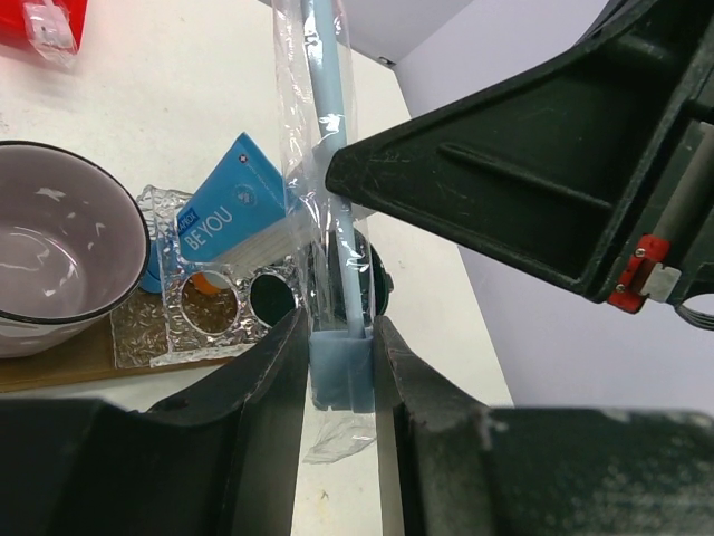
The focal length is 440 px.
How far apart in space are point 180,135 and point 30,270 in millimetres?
201

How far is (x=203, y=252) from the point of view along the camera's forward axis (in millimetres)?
258

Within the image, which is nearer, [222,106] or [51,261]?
[51,261]

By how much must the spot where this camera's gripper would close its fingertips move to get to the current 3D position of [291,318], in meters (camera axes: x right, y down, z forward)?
(-0.014, -0.003, -0.016)

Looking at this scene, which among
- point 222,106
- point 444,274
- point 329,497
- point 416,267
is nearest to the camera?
point 329,497

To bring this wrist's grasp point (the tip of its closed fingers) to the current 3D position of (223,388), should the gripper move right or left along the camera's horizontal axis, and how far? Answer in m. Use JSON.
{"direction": "left", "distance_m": 0.020}

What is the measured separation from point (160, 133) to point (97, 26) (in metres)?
0.11

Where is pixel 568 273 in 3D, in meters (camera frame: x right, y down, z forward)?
(0.058, 0.000, 0.119)

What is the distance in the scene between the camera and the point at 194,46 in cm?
46.4

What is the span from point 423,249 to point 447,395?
1.937 ft

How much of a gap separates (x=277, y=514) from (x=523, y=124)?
0.11 meters

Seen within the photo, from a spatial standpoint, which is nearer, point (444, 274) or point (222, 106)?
point (222, 106)

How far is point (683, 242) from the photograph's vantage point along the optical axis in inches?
4.22

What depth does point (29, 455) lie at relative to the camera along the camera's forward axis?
0.102 feet

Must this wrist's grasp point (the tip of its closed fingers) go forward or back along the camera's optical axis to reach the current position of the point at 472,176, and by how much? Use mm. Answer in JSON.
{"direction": "back", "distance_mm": 27}

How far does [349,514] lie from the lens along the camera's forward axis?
0.40m

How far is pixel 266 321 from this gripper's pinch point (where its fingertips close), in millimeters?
136

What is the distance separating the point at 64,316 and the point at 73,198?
74 millimetres

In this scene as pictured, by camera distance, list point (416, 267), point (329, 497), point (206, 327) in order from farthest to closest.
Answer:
point (416, 267) → point (329, 497) → point (206, 327)

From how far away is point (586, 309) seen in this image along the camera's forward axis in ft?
2.15

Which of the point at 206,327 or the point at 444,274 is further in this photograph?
the point at 444,274

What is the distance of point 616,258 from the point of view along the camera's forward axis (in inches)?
4.38

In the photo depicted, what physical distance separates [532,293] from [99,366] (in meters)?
0.62

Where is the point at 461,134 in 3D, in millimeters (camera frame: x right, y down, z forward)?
(30, -38, 122)

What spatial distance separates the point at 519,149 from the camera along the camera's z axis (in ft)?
0.39

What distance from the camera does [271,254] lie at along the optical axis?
11.11 inches

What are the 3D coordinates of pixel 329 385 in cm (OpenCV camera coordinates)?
(-0.8, 3.5, 13.8)
